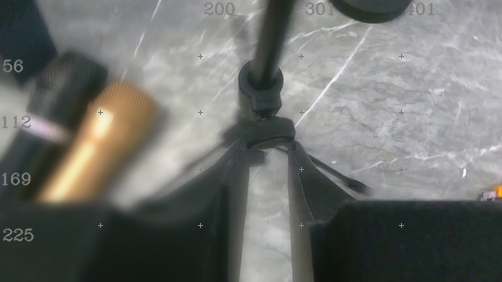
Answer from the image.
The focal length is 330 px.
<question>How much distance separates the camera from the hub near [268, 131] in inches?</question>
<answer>5.8</answer>
